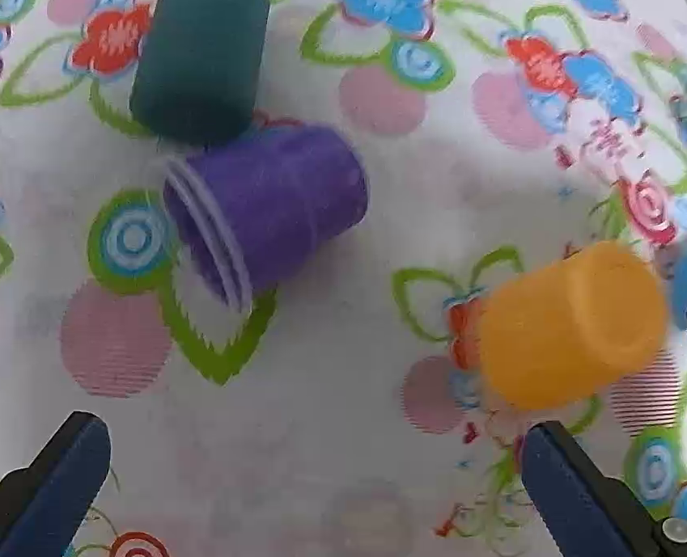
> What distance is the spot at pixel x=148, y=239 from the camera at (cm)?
23.9 cm or so.
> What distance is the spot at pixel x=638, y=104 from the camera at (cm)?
32.5 cm or so.
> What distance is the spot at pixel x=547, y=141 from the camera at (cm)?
29.5 cm or so.
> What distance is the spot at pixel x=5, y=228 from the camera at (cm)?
22.8 cm or so.
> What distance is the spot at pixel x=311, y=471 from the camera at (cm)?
21.4 cm or so.
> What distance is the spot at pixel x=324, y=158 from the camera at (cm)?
20.5 cm or so.
